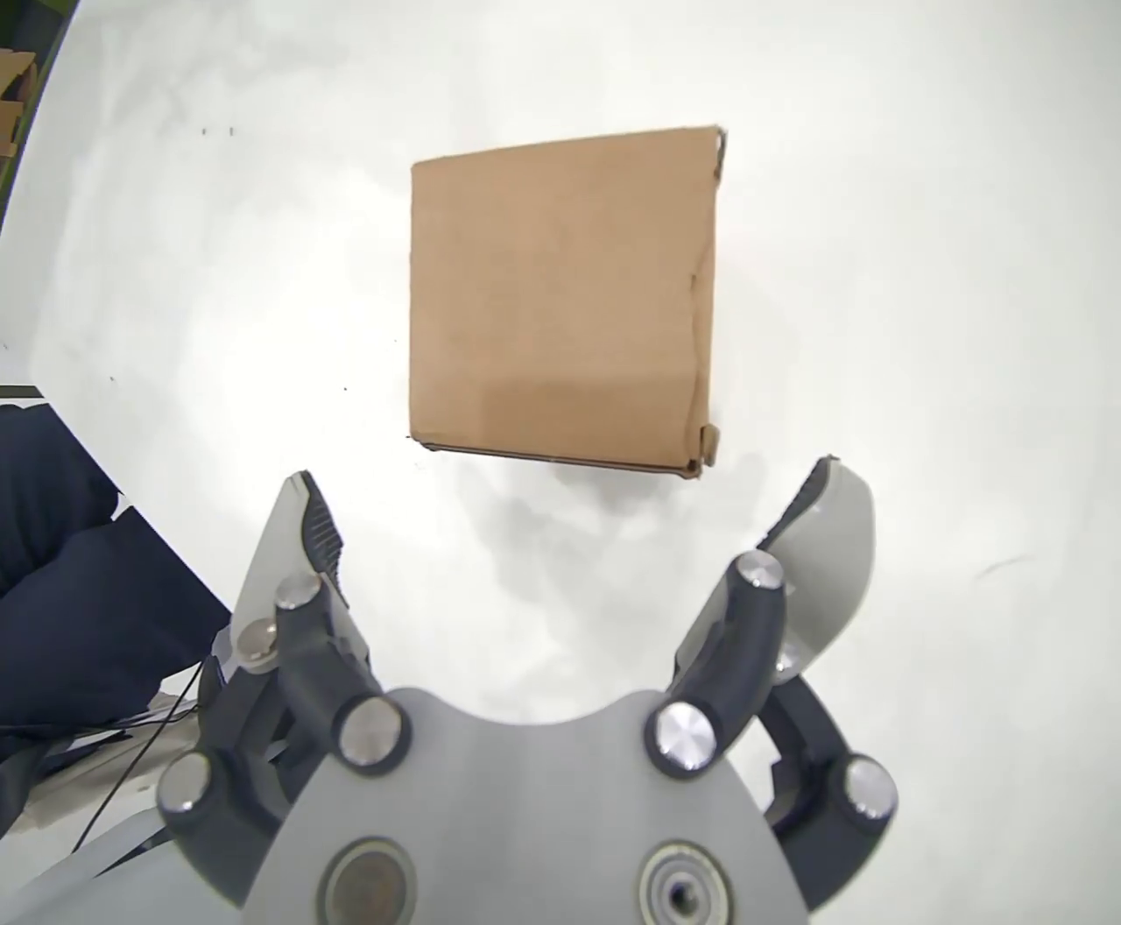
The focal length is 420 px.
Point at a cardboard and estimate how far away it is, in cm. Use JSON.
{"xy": [566, 264], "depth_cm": 10.5}
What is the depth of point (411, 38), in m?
0.191
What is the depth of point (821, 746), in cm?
6.8
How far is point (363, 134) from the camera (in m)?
0.203
